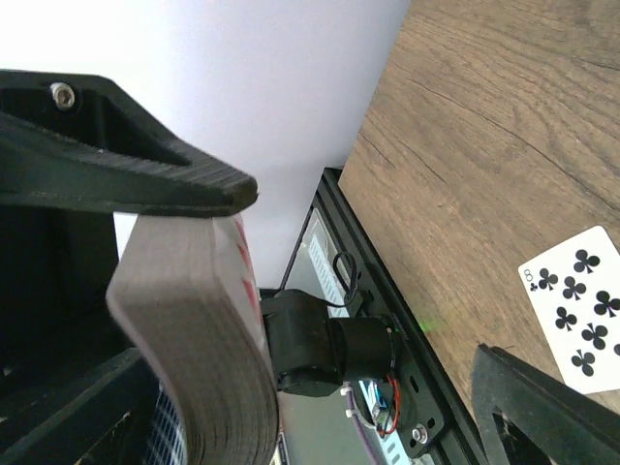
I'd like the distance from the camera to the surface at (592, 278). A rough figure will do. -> around 22 cm
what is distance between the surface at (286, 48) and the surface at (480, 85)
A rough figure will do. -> around 26 cm
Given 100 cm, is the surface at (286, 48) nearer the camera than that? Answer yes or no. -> yes
